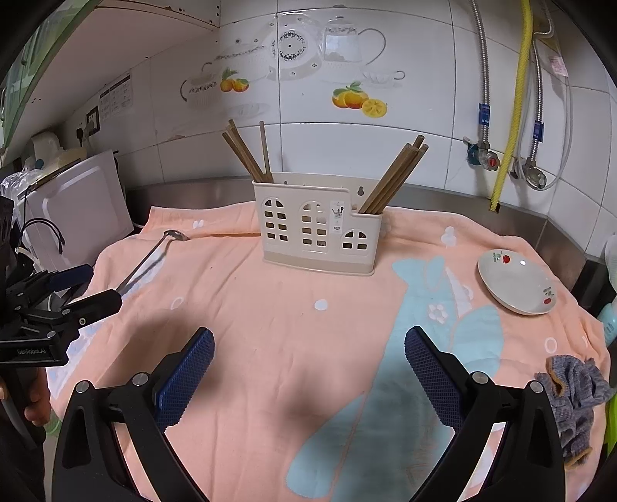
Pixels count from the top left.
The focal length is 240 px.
What is the direct line distance between pixel (271, 465) and pixel (172, 136), in metres? Just the number.
0.623
If I'm looking through this camera, how far away is pixel (271, 465), in metres? Just the number.
0.154
How far into the scene is pixel (458, 108), counting from the camera, in metres? Just the number.
0.302
So how far away from us is pixel (161, 225) in this picture, in metres? Just the number.
0.520
Give me the range from the camera to pixel (413, 283). I need it in metres. Just the number.
0.357
